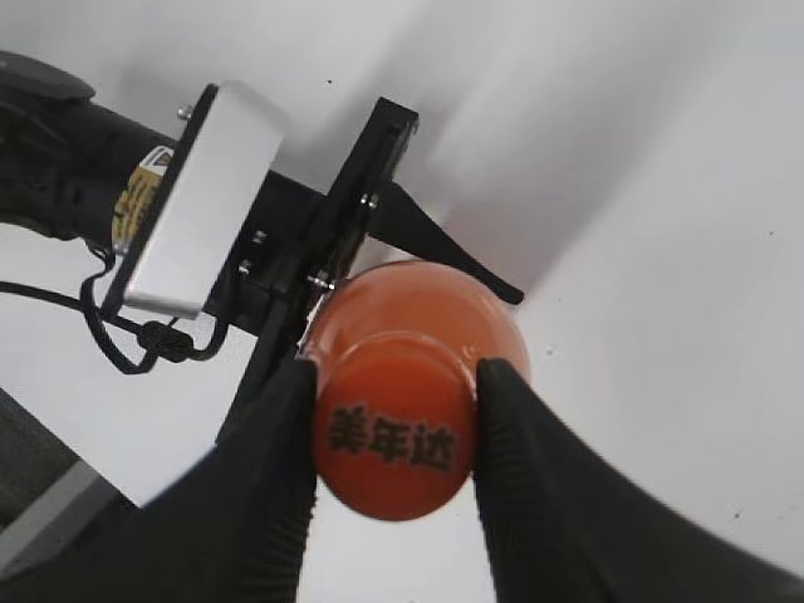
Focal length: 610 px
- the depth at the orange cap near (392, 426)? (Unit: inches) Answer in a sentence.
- The orange cap near (392, 426) sits 4.0 inches from the camera.
